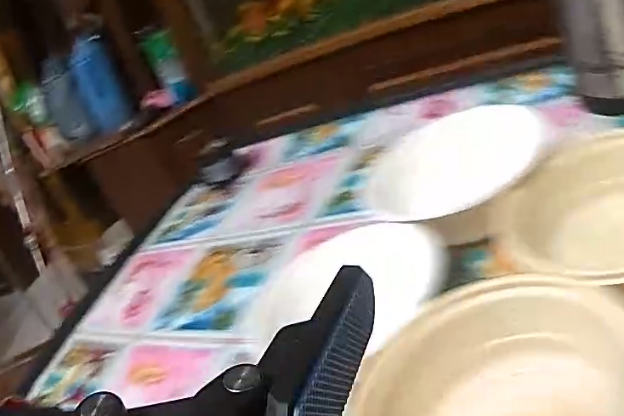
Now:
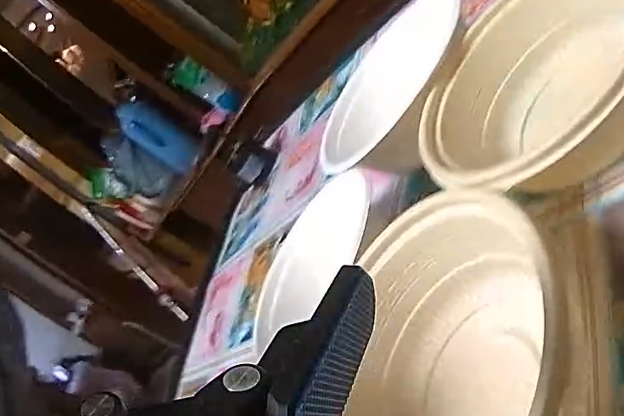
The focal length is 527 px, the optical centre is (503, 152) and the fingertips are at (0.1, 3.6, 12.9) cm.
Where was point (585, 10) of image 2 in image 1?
out of view
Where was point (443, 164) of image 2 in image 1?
[529, 253]
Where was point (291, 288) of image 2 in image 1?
[289, 294]
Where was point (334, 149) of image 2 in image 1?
[389, 199]
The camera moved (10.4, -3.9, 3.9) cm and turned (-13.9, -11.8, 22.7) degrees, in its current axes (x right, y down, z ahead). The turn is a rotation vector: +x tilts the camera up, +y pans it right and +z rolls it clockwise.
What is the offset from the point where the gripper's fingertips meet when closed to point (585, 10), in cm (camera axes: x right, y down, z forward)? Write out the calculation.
In image 1: out of view, so can't triangulate
Depth ≈ 27.8 cm
Right of the camera ≈ 4.5 cm
Down from the camera ≈ -7.7 cm
From the fingertips = (right, down, depth) − fingertips = (4.5, -7.7, 27.8) − (0.1, 3.6, 12.9) = (4.4, -11.3, 14.9) cm
Would closing now pinch that exact spot? no
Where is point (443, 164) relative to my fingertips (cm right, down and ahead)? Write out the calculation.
In image 1: (529, 253)
Lens distortion: small
Corrected for the turn = (529, 253) rotated by (13.9, 11.8, -22.7) degrees = (650, 88)
Parallax in x = 650 − 443 = 207 px
Pixels from centre = 650 − 503 = 147 px
Depth = (focal length × move right − pixels from centre × move ahead) / parallax = (527 × 10.4 − 147 × 3.9) / 207 = (5480.8 − 573.3) / 207 = 4907.5 / 207 = 23.7 cm
Right of the camera = (x − centre x) × depth / focal length = (443 − 503) × 23.7 / 527 = -2.7 cm
Down from the camera = (y − centre y) × depth / focal length = (164 − 152) × 23.7 / 527 = 0.5 cm
From the fingertips = (right, down, depth) − fingertips = (-2.7, 0.5, 23.7) − (0.1, 3.6, 12.9) = (-2.8, -3.1, 10.8) cm
Would closing now pinch that exact spot? no
